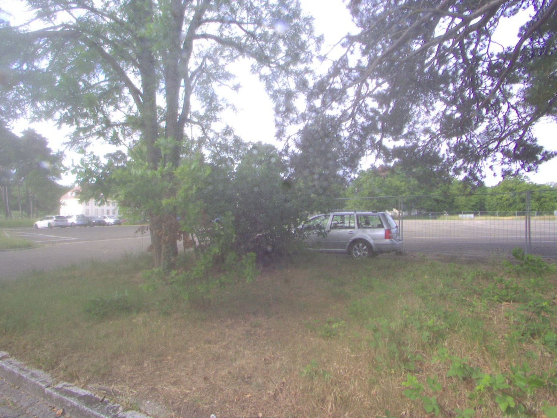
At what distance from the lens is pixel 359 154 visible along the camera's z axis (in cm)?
809

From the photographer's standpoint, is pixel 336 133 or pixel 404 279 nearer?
pixel 404 279

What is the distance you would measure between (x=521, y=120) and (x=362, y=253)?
19.6 feet

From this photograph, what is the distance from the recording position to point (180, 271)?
6776 millimetres

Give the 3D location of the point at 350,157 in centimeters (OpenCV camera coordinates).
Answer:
(177, -122, 858)

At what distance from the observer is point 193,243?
4.34 m

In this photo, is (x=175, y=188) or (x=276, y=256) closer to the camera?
(x=175, y=188)

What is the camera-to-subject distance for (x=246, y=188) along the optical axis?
6.41 metres

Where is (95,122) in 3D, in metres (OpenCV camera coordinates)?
(-2.06, -0.94, 3.75)

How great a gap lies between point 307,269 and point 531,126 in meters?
7.30

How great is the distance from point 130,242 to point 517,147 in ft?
54.4

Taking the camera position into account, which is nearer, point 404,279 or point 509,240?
point 404,279

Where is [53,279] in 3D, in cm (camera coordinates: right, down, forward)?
(-438, 132, 637)

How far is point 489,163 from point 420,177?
2.07m

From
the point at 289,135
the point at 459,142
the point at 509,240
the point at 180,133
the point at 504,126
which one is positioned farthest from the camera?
the point at 509,240

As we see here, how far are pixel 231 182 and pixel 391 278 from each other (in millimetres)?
3779

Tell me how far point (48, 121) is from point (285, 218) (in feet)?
16.8

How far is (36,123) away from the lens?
3.63 meters

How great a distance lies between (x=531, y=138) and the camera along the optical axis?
10018 millimetres

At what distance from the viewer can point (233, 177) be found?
20.6 feet

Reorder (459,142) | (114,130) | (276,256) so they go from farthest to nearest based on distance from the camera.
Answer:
(459,142) > (276,256) > (114,130)

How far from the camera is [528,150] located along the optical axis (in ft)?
33.6

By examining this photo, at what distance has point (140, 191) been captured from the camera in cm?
358
